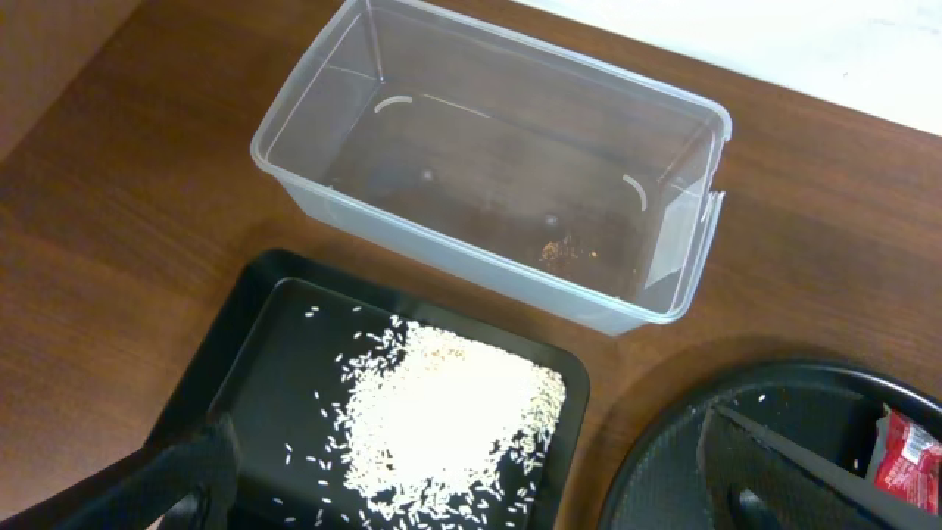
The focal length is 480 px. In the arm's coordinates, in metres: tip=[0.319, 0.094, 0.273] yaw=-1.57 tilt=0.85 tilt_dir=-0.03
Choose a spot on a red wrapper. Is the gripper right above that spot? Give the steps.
Red wrapper: pixel (907, 451)
Going straight down, the gripper lands at: (455, 454)
Offset right in the image ~ 0.333 m
Offset up in the image ~ 0.006 m
Image right, in the arm's axes = (cos(yaw), sin(yaw)) = (cos(-1.57), sin(-1.57)) = (0.001, -1.000)
Image up, in the arm's axes = (-sin(yaw), cos(yaw)) = (1.000, 0.001)
Move = offset right * image right + offset up * image up = 0.333 * (0.001, -1.000) + 0.006 * (1.000, 0.001) = (0.006, -0.333) m
Goal = tip + move = (0.319, 0.094) + (0.006, -0.333) = (0.325, -0.239) m
Length of the move = sqrt(0.006**2 + (-0.333)**2) = 0.333 m
Lined up (within 0.02 m)? 0.333 >= 0.02, so no
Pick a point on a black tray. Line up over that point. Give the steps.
Black tray: pixel (259, 368)
Going straight down, the gripper lands at: (455, 454)
Offset right in the image ~ -0.153 m
Offset up in the image ~ 0.059 m
Image right, in the arm's axes = (cos(yaw), sin(yaw)) = (cos(-1.57), sin(-1.57)) = (0.001, -1.000)
Image up, in the arm's axes = (-sin(yaw), cos(yaw)) = (1.000, 0.001)
Move = offset right * image right + offset up * image up = -0.153 * (0.001, -1.000) + 0.059 * (1.000, 0.001) = (0.059, 0.153) m
Goal = tip + move = (0.319, 0.094) + (0.059, 0.153) = (0.378, 0.247) m
Length of the move = sqrt(0.059**2 + 0.153**2) = 0.164 m
Lined up to begin with (within 0.02 m)? 0.164 >= 0.02, so no
